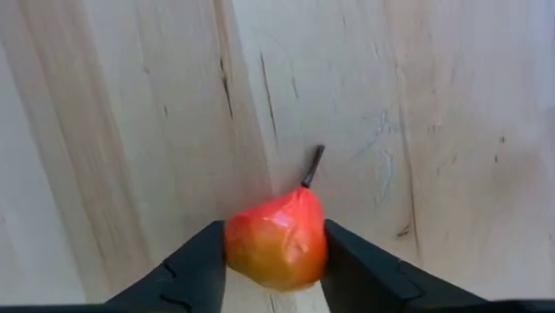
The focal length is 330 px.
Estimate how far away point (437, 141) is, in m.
0.10
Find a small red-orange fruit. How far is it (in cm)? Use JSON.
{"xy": [277, 242], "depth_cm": 8.7}
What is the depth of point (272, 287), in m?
0.09
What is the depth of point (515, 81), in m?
0.10
